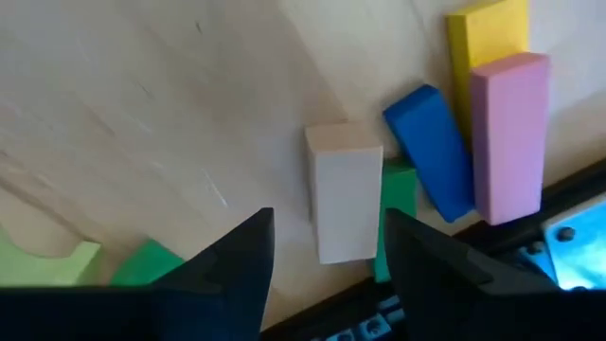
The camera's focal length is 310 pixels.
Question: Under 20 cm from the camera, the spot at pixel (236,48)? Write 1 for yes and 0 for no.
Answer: 1

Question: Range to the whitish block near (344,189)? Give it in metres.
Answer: 0.136 m

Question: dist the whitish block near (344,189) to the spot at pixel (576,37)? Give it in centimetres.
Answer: 12.5 cm

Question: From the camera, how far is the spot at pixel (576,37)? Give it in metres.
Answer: 0.137 m

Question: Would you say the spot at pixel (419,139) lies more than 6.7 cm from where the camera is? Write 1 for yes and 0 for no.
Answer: 1

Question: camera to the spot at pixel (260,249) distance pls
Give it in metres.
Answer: 0.078 m

